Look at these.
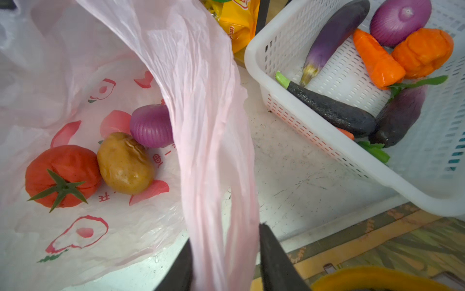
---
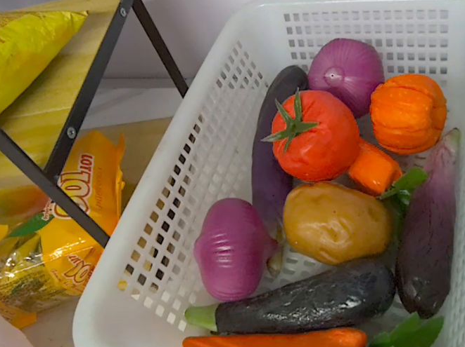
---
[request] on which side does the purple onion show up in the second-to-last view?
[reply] Left.
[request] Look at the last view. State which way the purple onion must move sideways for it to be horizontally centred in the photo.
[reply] Left.
